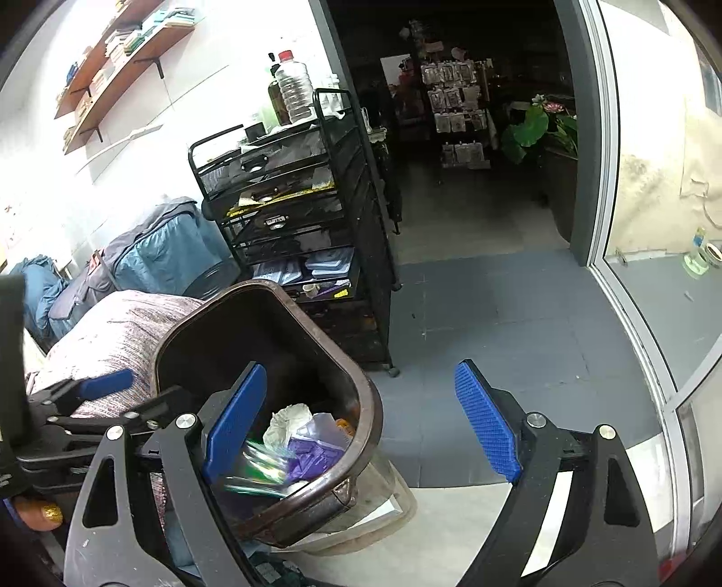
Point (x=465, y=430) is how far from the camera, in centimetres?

72.2 cm, roughly.

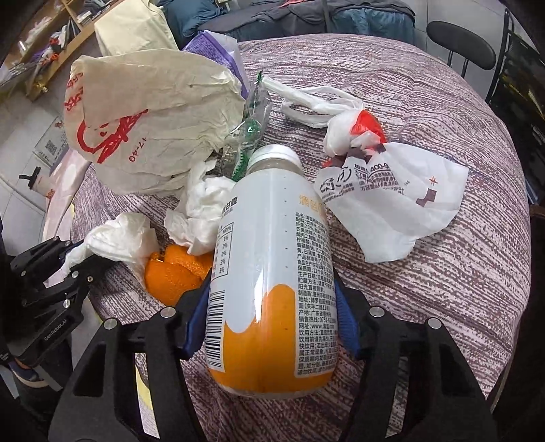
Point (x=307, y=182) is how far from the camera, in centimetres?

10.6 cm, roughly.

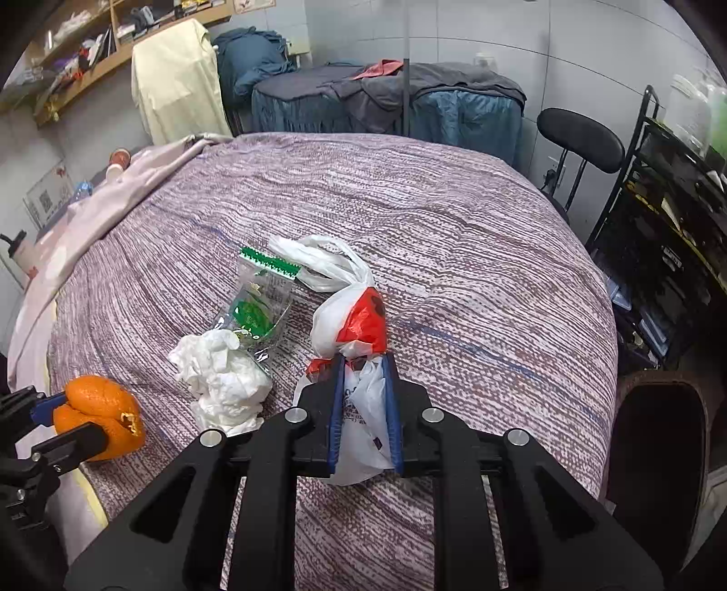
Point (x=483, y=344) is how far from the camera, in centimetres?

12.2 cm, roughly.

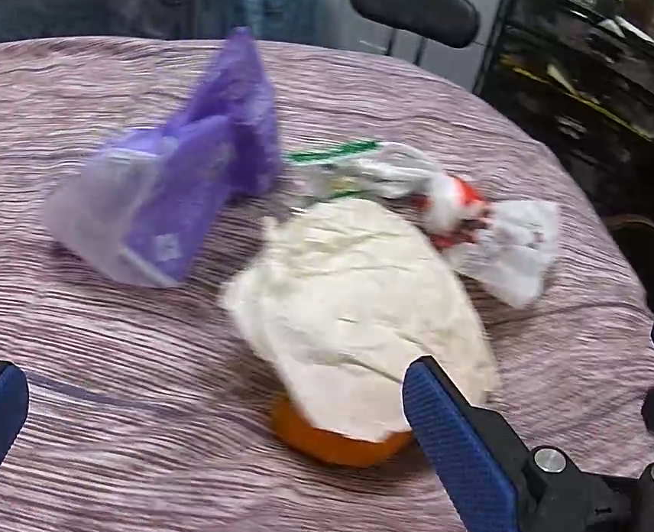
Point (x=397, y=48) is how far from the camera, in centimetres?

109.5 cm, roughly.

